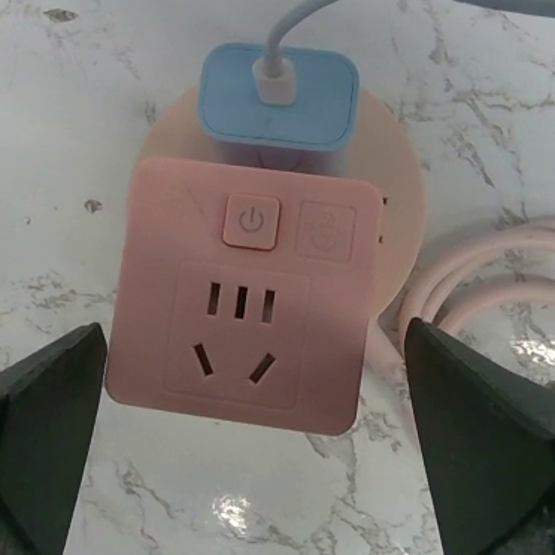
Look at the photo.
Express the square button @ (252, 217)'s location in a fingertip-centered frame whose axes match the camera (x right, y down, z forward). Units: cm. (0.0, -2.9, -1.5)
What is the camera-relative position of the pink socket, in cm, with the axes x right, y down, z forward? (-0.3, 0.9, 13.4)
